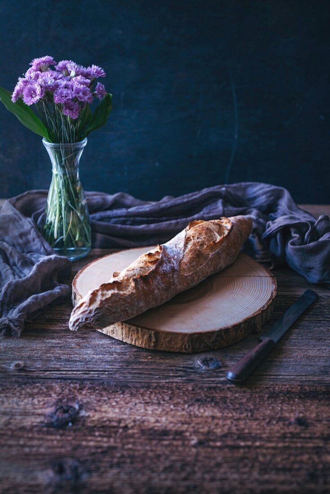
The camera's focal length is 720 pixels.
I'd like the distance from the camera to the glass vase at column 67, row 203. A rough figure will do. 130 cm
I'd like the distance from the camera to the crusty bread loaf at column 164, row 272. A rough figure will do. 108 cm
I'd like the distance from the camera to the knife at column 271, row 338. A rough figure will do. 105 cm
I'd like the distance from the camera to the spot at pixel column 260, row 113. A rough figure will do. 165 cm
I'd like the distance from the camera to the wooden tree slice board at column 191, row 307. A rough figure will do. 109 cm
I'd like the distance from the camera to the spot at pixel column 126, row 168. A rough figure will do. 171 cm
